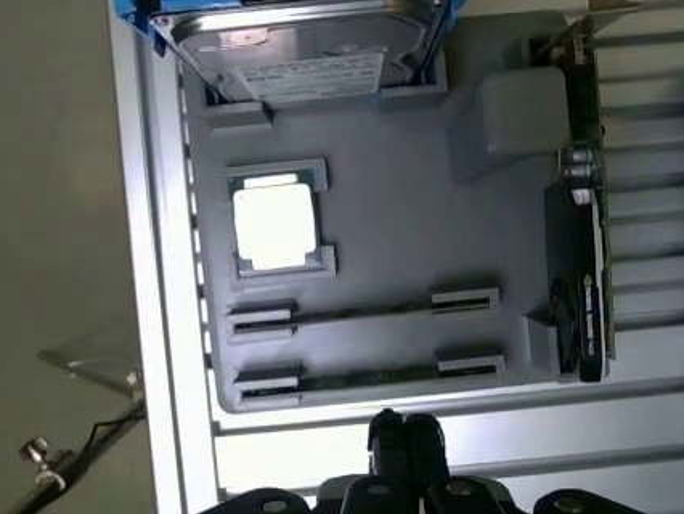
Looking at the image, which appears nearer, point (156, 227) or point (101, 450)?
point (156, 227)

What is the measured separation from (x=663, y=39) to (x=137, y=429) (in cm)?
118.3

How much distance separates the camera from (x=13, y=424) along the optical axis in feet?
4.122

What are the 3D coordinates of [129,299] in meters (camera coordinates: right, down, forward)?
(-0.417, 0.083, 1.246)

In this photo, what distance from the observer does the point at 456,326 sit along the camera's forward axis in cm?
34.6

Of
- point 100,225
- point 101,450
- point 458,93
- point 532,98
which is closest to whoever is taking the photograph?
point 532,98

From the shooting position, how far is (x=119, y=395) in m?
1.245

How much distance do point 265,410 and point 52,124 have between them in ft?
3.600

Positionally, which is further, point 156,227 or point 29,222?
point 29,222

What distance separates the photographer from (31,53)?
1247mm

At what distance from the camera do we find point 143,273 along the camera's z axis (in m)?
0.361

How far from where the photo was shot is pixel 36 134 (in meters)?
1.250

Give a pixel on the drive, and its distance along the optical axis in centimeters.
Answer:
(299, 36), 22.2 centimeters

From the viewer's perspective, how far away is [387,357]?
1.142ft

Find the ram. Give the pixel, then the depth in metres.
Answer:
(363, 310), 0.348 metres

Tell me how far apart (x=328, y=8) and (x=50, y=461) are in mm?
503

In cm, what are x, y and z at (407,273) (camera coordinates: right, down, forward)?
(3.6, 0.9, 34.8)

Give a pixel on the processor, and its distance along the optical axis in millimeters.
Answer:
(275,220), 337 millimeters

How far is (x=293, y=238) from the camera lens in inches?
13.27

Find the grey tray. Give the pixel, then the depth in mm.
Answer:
[387,164], 347 mm

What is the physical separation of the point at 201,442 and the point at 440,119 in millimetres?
227
